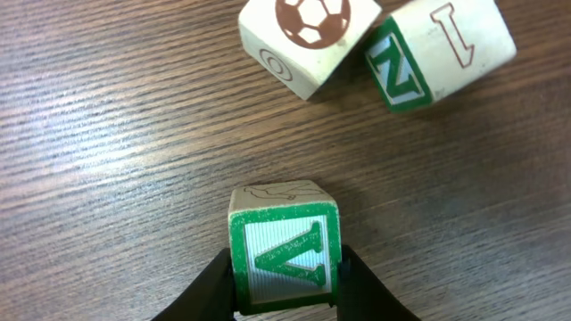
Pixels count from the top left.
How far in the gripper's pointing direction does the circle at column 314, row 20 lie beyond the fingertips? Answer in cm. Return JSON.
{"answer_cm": 2.0}

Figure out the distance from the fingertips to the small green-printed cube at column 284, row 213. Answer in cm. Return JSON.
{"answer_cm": 2.5}

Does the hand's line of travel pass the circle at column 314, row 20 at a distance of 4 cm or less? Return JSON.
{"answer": false}

